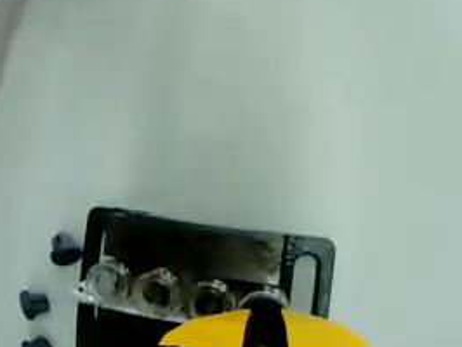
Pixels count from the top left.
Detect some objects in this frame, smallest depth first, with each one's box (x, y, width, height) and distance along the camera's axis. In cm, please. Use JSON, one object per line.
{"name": "black rubber stopper", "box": [19, 290, 31, 31], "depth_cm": 17.1}
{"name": "black rubber stopper", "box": [50, 232, 33, 33], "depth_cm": 17.9}

